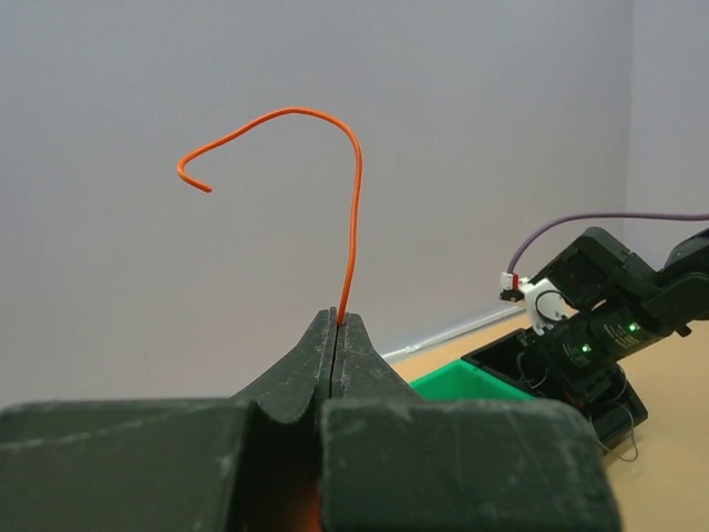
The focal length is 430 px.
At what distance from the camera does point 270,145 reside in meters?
0.605

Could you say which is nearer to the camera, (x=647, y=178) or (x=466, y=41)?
(x=466, y=41)

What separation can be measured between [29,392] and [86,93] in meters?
0.391

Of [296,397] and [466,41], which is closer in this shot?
[296,397]

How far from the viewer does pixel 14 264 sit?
523mm

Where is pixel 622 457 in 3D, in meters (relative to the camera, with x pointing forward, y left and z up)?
(0.472, -0.291, -0.204)

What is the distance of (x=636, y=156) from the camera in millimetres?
877

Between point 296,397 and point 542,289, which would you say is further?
point 542,289

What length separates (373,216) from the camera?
0.698 metres

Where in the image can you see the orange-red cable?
(356, 190)

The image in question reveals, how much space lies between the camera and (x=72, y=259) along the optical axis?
54.6 centimetres

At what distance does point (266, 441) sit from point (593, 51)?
0.961 m

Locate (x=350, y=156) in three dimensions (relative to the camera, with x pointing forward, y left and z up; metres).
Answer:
(0.656, 0.011, 0.174)

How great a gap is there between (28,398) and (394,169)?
23.93 inches

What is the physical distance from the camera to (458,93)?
699 millimetres

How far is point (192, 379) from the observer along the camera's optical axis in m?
0.649

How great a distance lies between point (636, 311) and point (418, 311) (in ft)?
1.373

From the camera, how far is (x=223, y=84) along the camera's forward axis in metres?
0.560
